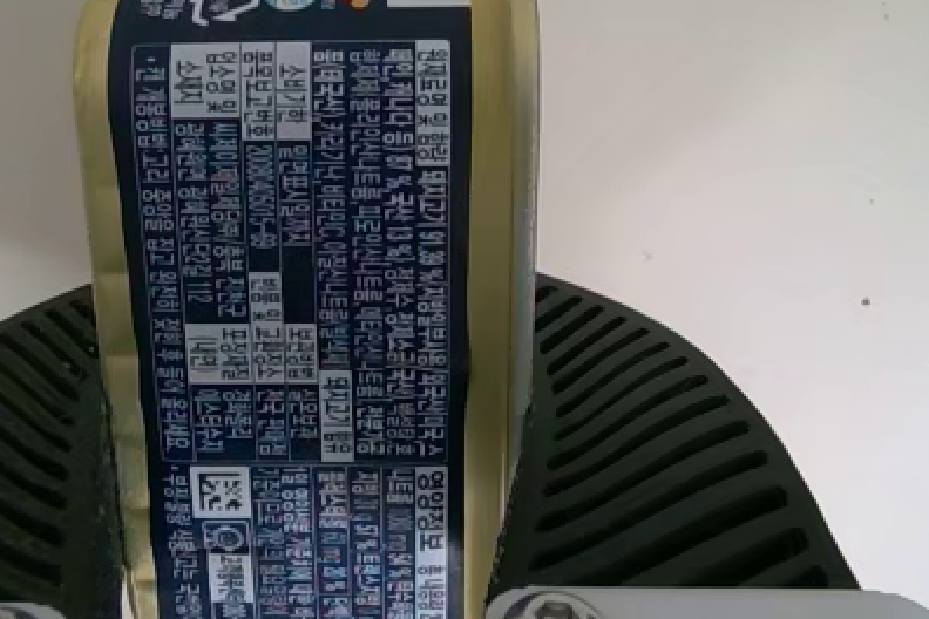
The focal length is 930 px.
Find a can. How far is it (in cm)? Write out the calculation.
Location: (310, 148)
Opposite edges: (100, 345), (530, 309)
Size in pixels = sqrt((530 - 100)^2 + (345 - 309)^2) = 432 px
True size ≈ 4.6 cm
Depth = focal length * true size / size in pixels = 930 * 4.6 / 432 = 9.9 cm
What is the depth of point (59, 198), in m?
0.168
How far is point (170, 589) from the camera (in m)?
0.109
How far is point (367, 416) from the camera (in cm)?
10.1
